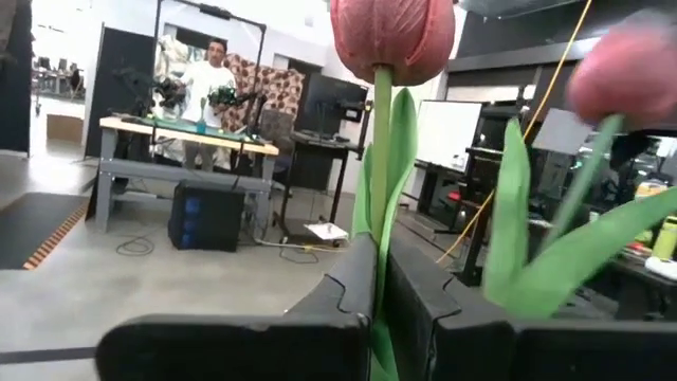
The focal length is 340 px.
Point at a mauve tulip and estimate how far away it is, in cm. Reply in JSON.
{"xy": [394, 33], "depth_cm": 9.8}
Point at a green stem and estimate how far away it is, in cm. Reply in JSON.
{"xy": [384, 74], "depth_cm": 10.5}
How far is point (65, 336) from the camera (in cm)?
149.0
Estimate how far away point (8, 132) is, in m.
4.04
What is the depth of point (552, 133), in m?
3.16
